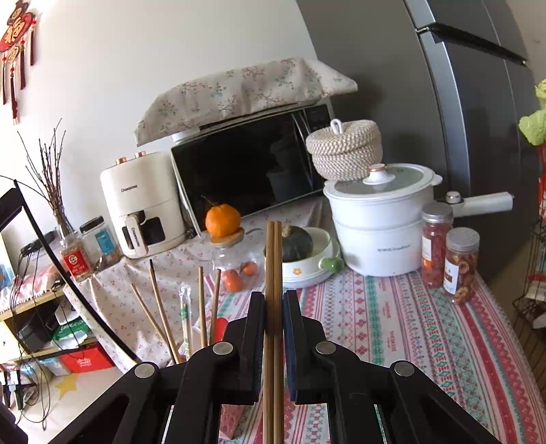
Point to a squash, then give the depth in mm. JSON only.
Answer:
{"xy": [300, 253], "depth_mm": 517}

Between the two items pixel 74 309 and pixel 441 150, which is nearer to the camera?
pixel 441 150

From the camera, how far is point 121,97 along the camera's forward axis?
76.0 centimetres

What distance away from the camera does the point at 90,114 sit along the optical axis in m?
0.73

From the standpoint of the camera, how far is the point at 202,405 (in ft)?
0.17

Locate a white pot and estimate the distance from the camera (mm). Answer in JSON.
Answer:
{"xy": [379, 219], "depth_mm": 414}

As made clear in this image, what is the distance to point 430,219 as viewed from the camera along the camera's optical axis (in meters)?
0.36

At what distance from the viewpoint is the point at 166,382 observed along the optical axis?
0.215 feet

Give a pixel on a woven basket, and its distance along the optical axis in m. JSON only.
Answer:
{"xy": [345, 150], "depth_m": 0.471}

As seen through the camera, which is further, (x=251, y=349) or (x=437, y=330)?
(x=437, y=330)

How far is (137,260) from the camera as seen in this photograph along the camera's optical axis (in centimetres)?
69.6

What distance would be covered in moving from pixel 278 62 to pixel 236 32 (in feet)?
1.49

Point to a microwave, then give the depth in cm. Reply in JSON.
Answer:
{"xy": [253, 171], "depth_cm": 67.1}

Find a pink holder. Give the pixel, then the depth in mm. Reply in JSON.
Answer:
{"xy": [229, 422], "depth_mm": 255}

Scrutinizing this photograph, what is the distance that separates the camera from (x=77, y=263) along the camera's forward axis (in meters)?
0.62

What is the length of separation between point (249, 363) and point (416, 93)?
2.373 ft

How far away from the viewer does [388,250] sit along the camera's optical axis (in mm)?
433

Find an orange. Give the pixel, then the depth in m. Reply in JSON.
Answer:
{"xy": [224, 219], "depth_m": 0.555}

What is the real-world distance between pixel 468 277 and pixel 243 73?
0.67 metres

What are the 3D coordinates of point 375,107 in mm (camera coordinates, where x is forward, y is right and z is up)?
(717, 335, 405)

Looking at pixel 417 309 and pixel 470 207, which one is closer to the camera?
pixel 417 309

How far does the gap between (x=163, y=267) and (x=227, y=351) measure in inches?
28.01

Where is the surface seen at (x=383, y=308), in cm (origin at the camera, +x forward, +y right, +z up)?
(40.6, 19.4, -14.1)
